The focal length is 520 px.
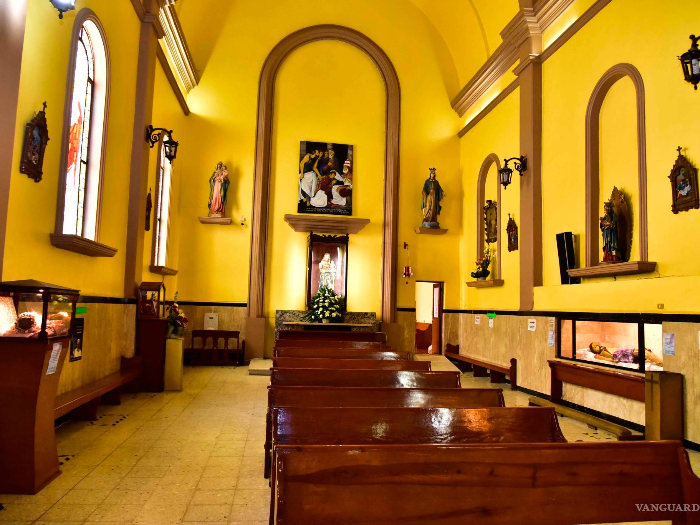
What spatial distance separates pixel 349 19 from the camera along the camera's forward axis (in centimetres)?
1213

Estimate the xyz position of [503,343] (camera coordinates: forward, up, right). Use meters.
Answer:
(9.11, -1.42, 2.71)

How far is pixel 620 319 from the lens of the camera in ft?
19.8

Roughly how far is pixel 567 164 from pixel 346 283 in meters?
5.31

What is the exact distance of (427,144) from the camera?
39.5 feet

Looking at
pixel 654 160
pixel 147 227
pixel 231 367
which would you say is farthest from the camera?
pixel 231 367

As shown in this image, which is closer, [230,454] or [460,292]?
[230,454]

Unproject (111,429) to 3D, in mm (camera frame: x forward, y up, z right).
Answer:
(5191, -1688, -2420)

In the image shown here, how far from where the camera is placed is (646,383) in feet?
16.7

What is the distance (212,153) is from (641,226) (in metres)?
8.48

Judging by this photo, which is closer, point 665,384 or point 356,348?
point 665,384

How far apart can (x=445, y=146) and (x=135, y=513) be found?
1056 centimetres

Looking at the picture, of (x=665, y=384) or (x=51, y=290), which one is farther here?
(x=665, y=384)

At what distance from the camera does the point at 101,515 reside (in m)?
3.11

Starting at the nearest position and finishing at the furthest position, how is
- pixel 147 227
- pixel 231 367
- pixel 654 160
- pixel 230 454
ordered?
pixel 230 454, pixel 654 160, pixel 147 227, pixel 231 367

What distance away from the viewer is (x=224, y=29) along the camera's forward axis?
11526mm

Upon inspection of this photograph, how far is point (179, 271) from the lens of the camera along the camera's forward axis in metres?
10.9

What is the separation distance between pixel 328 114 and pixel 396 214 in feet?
9.14

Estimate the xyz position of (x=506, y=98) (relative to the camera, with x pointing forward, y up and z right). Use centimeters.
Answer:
(977, 310, 295)

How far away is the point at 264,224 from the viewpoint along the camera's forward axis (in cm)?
1129

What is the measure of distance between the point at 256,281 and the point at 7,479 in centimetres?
778

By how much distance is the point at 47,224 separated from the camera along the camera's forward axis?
4818 mm

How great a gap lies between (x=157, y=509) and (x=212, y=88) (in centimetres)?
998
